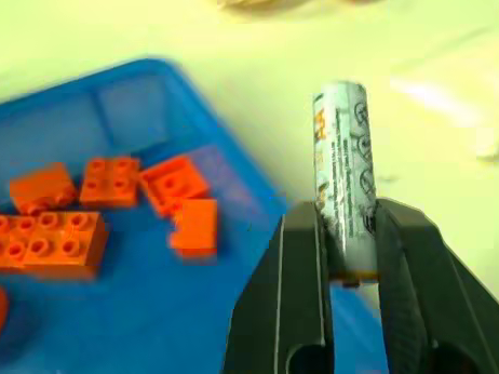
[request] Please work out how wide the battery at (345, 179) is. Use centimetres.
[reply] 1.4 centimetres.
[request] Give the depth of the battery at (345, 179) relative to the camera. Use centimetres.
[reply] 9.9 centimetres.
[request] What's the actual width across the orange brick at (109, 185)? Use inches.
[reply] 1.2 inches.
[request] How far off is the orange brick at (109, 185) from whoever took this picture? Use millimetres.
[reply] 249 millimetres.
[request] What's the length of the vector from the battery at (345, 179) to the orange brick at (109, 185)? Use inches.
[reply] 7.5 inches.
